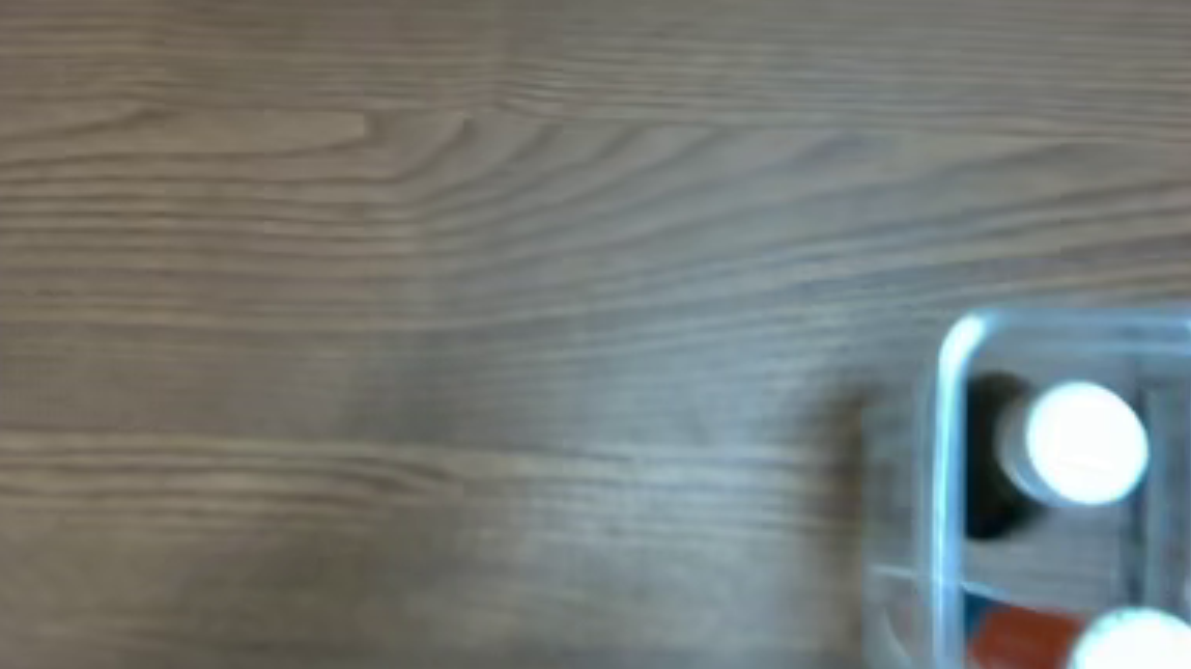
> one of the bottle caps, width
37 mm.
